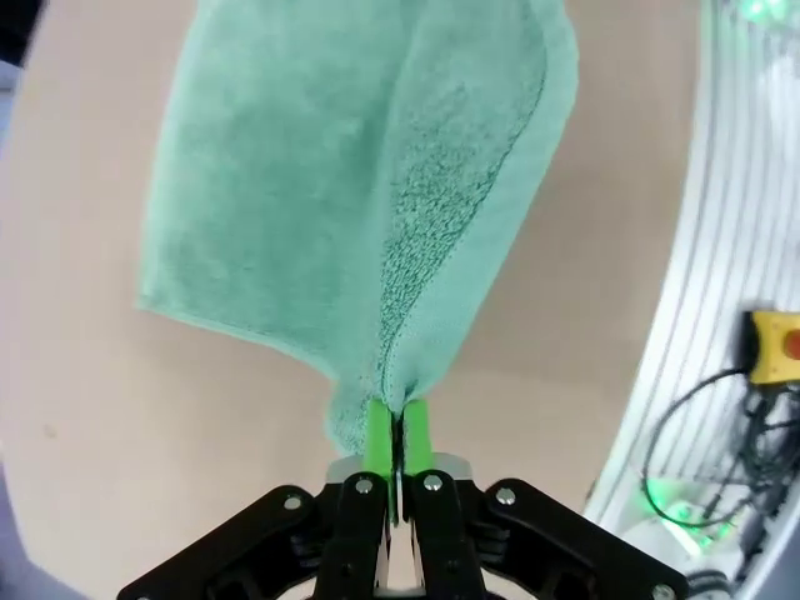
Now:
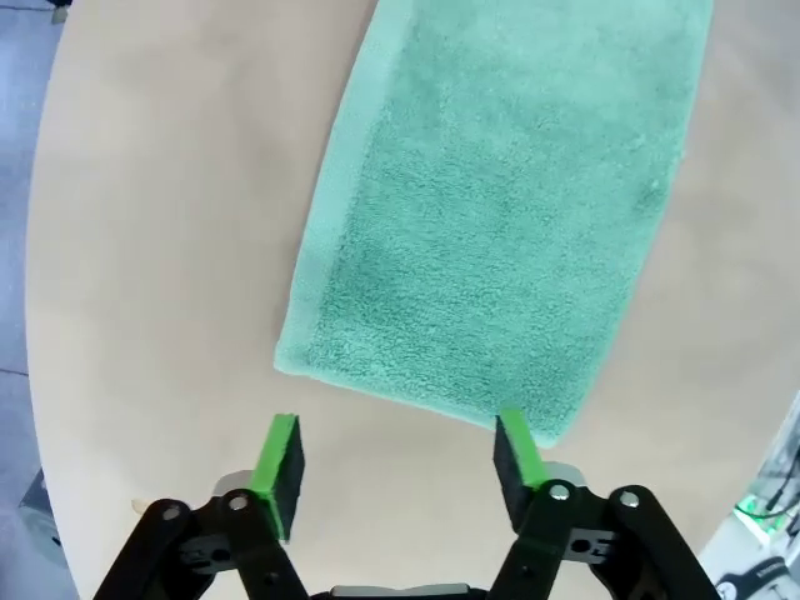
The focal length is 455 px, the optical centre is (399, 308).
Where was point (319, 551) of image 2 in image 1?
[156, 473]
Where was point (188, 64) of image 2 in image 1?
[74, 112]
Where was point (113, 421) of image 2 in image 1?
[31, 355]
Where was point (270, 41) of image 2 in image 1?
[112, 92]
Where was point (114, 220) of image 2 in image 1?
[36, 212]
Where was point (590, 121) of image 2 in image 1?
[299, 101]
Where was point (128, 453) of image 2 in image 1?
[39, 380]
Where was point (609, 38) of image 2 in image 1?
[316, 35]
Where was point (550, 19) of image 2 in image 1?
[270, 36]
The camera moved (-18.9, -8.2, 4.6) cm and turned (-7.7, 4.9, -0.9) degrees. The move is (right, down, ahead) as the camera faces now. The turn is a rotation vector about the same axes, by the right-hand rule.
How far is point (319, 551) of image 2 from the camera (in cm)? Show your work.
In image 1: (156, 473)
Lens distortion: too large to triangulate
Estimated depth ≈ 29.6 cm
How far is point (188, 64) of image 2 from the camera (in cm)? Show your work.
In image 1: (74, 112)
Lens distortion: too large to triangulate
Estimated depth ≈ 19.7 cm
